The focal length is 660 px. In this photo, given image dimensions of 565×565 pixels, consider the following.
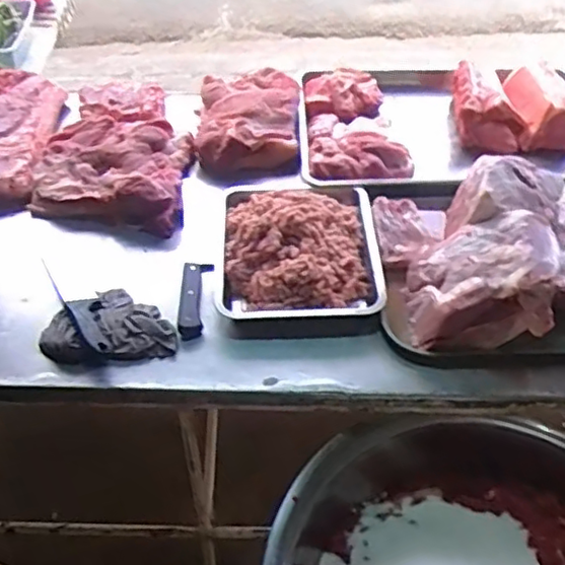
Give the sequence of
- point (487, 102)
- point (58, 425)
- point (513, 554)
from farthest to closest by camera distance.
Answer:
point (58, 425), point (487, 102), point (513, 554)

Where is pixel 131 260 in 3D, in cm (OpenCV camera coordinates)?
(-25.4, -3.7, 111.0)

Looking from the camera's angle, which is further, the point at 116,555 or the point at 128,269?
the point at 116,555

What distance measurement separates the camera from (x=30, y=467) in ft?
5.377

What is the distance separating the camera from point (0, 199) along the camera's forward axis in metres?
1.159

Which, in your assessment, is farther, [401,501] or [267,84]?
[267,84]

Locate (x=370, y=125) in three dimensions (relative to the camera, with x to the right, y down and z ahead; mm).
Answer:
(169, -301, 1281)

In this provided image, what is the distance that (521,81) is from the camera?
52.88 inches

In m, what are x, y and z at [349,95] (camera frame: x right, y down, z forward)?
(0.132, -0.368, 1.318)

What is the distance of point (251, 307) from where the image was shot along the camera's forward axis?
984 millimetres

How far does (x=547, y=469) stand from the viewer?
3.716ft

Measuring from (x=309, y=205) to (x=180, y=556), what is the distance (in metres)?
0.752

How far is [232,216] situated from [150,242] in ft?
0.481

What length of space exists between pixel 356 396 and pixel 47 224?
24.16 inches

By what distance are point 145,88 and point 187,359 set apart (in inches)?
25.74

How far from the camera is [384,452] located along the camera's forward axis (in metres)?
1.021

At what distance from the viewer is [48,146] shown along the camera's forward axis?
1.191m

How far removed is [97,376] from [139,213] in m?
0.310

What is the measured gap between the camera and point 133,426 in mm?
1622

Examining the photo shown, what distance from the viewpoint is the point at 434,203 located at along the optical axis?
45.36 inches

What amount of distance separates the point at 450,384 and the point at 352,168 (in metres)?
0.445

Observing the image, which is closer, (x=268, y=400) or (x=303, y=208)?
(x=268, y=400)

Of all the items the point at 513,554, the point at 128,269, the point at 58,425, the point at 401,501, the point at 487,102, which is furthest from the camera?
the point at 58,425
